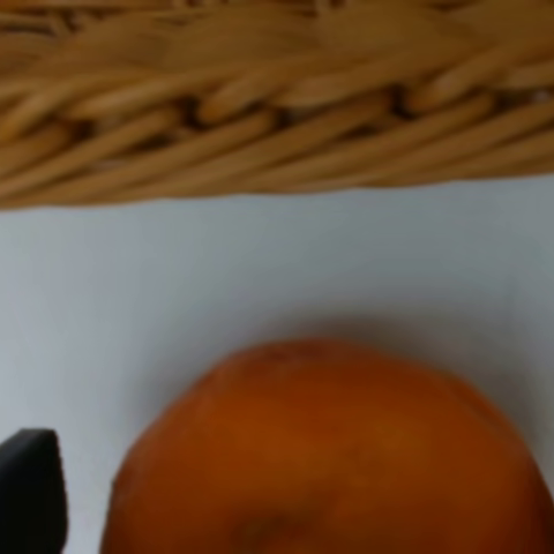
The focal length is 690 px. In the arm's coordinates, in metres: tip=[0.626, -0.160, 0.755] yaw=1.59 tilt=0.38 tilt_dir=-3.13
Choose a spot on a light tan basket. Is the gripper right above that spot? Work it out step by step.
Light tan basket: at (69, 103)
Where the gripper would land: (328, 460)
Error right in the picture ≈ -0.034 m
Error up in the picture ≈ 0.054 m
Picture right, in the arm's axes = (cos(yaw), sin(yaw)) = (cos(1.59), sin(1.59)) = (-0.019, 1.000)
Picture up, in the arm's axes = (-sin(yaw), cos(yaw)) = (-1.000, -0.019)
Move = error right × picture right + error up × picture up = -0.034 × (-0.019, 1.000) + 0.054 × (-1.000, -0.019) = (-0.053, -0.035) m
New position = tip + move = (0.626, -0.160) + (-0.053, -0.035) = (0.573, -0.195) m
Length of the move = √((-0.053)² + (-0.035)²) = 0.064 m
Lined up (within 0.02 m)? 0.064 ≥ 0.02, so no
